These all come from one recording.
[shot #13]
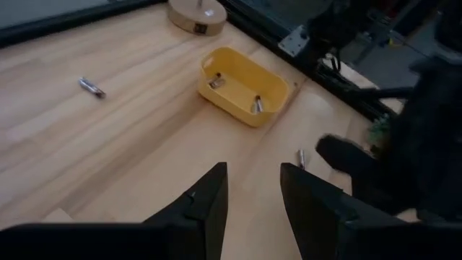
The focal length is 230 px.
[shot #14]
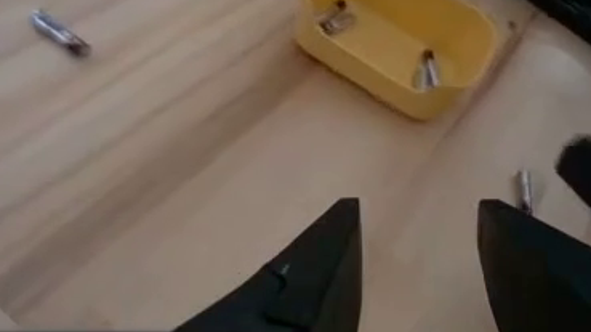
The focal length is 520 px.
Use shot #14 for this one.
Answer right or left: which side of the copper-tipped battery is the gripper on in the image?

right

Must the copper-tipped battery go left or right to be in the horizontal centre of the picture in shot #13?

right

